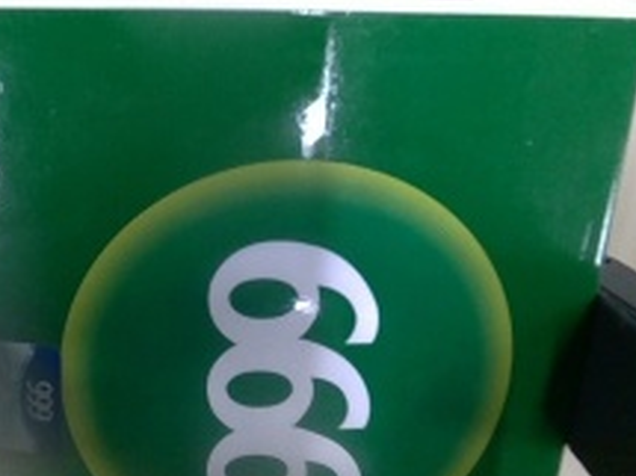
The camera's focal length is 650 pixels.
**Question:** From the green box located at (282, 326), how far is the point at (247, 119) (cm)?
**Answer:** 2.5 cm

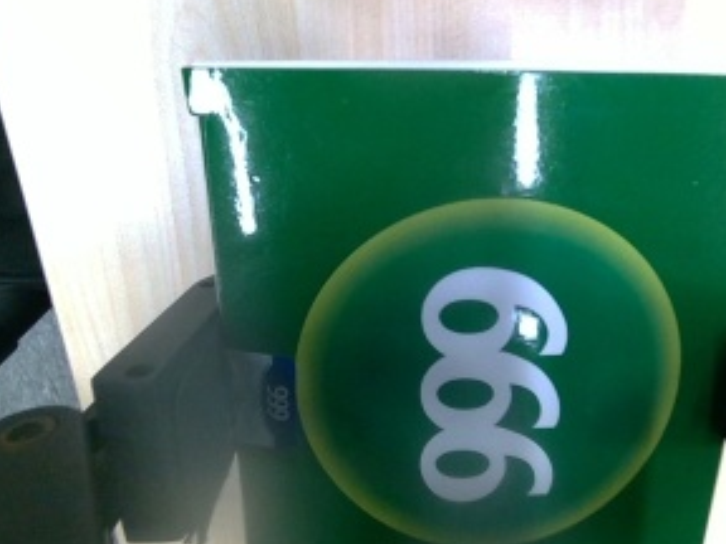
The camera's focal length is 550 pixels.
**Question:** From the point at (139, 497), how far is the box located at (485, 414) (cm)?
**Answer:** 4.7 cm

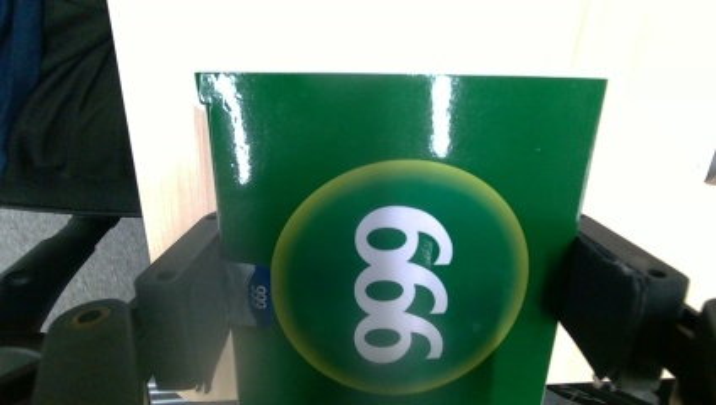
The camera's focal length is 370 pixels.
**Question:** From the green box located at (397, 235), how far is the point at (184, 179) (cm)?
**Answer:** 26.9 cm

